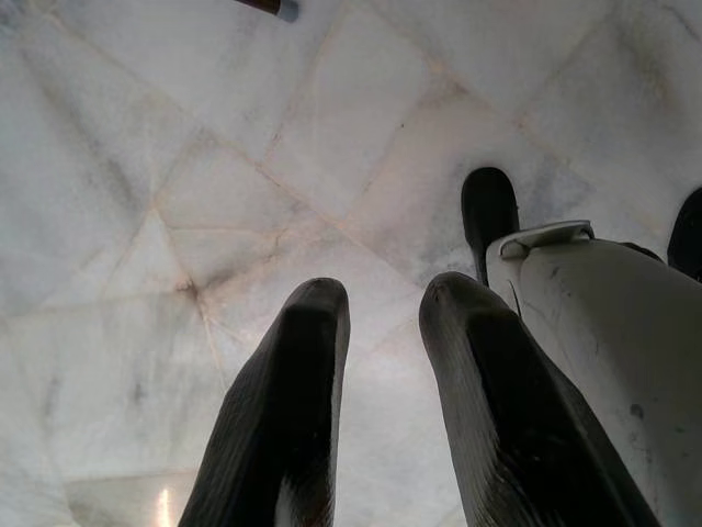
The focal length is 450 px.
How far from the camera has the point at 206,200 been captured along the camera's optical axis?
0.68 metres

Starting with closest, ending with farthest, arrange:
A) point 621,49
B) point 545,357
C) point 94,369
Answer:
point 545,357 < point 621,49 < point 94,369

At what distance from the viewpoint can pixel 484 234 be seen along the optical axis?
0.61 meters

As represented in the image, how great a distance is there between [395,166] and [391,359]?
0.29m

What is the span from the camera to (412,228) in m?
0.64

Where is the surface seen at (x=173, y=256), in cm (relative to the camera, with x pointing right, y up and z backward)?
(-28.7, 1.1, -70.8)

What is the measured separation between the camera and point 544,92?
58.6 centimetres

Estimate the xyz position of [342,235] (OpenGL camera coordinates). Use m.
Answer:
(-0.017, 0.041, -0.660)

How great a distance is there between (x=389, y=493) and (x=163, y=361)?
1.435 feet

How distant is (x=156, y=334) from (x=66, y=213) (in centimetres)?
24.4

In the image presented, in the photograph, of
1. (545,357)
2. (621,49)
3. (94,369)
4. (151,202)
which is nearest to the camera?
(545,357)

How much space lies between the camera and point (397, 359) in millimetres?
686

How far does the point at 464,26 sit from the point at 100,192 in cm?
59.6

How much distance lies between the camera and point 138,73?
2.155 feet

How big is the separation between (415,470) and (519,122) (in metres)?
0.55

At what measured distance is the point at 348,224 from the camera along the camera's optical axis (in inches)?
25.80

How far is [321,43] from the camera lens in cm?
61.1

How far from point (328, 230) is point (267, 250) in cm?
10.2

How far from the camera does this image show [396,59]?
1.975ft

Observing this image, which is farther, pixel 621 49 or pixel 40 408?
pixel 40 408

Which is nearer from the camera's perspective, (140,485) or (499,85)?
(499,85)

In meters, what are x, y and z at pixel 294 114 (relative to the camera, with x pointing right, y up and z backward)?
(-0.085, 0.211, -0.635)

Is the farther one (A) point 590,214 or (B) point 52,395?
(B) point 52,395
